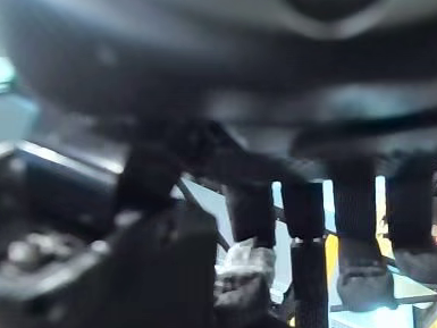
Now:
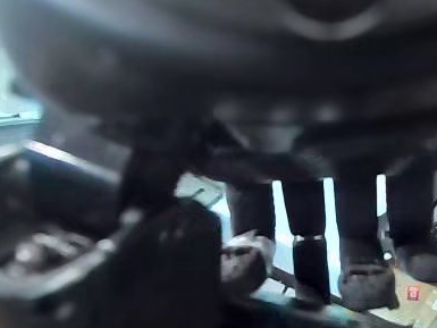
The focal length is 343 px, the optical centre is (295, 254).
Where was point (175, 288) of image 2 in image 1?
on the gripper
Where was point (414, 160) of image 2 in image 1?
on the gripper
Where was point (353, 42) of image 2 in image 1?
on the gripper
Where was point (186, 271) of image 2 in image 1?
on the gripper
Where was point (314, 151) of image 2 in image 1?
on the gripper
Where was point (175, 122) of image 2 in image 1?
on the gripper
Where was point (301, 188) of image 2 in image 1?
on the gripper
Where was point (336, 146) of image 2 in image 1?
on the gripper
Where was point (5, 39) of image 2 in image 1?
on the gripper
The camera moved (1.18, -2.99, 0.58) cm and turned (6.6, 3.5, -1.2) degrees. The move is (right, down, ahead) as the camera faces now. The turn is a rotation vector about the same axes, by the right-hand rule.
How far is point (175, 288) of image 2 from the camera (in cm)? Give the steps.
In image 1: it moves with the camera, so can't triangulate
Depth by eye ≈ 6.5 cm
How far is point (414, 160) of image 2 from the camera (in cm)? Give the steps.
In image 1: it moves with the camera, so can't triangulate
Depth by eye ≈ 6.9 cm
